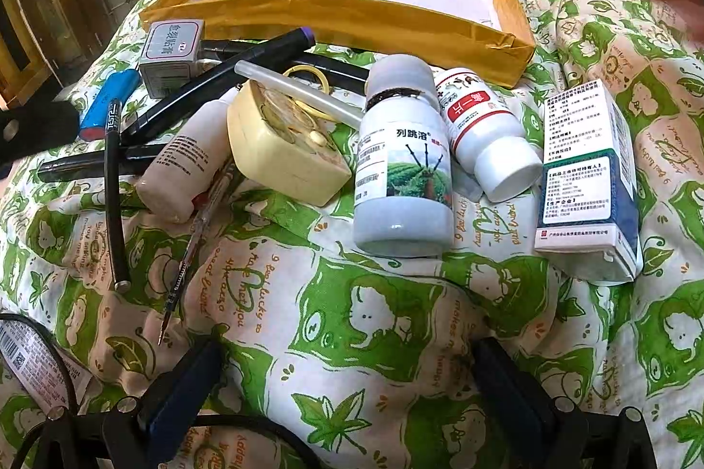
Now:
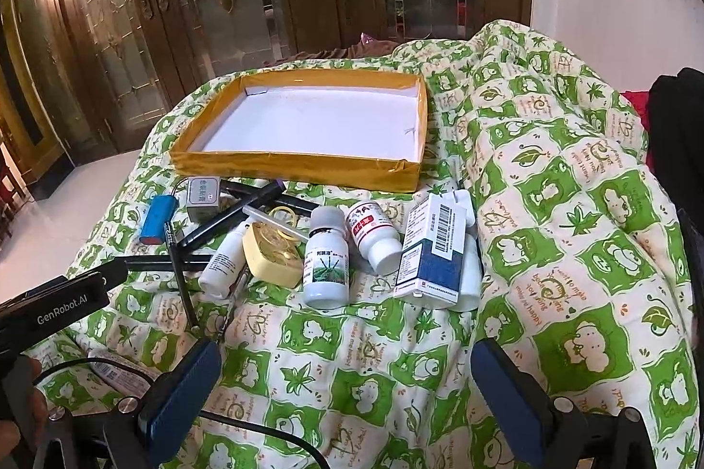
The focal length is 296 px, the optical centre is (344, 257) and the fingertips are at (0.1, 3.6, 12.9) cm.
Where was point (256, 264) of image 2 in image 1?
[250, 148]
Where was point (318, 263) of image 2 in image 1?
[401, 155]
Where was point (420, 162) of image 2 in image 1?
[529, 46]
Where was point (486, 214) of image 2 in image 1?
[657, 140]
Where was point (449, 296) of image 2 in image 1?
[632, 265]
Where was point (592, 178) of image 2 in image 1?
out of view
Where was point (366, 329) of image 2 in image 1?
[470, 315]
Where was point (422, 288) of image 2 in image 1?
[617, 243]
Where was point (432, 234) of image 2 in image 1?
[616, 145]
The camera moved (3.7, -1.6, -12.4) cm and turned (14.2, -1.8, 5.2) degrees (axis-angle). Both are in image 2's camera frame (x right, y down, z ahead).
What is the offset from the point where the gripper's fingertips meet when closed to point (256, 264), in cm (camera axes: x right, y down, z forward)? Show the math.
In image 1: (250, 148)
Lens distortion: too large to triangulate
Depth ≈ 22.0 cm
Right of the camera ≈ -6.7 cm
Down from the camera ≈ 0.5 cm
From the fingertips = (right, down, depth) - fingertips = (-6.7, 0.5, 22.0) - (0.1, 3.6, 12.9) = (-6.8, -3.1, 9.1) cm
Between the fingers? no
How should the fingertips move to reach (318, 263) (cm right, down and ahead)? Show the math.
In image 1: (401, 155)
Lens distortion: small
With the camera's turn undone = (401, 155) rotated by (-14.2, 1.8, -5.2) degrees = (402, 227)
Shift in x = 402 - 318 = 84 px
Pixels from centre = 402 - 344 = 58 px
Depth = (focal length × move right - pixels from centre × move ahead) / shift = (296 × 3.7 - 58 × (-12.4)) / 84 = (1095.2 - (-719.2)) / 84 = 1814.4 / 84 = 21.6 cm
Right of the camera = (x - centre x) × depth / focal length = (318 - 344) × 21.6 / 296 = -1.9 cm
Down from the camera = (y - centre y) × depth / focal length = (263 - 257) × 21.6 / 296 = 0.4 cm
From the fingertips = (right, down, depth) - fingertips = (-1.9, 0.4, 21.6) - (0.1, 3.6, 12.9) = (-2.0, -3.2, 8.7) cm
Between the fingers? no
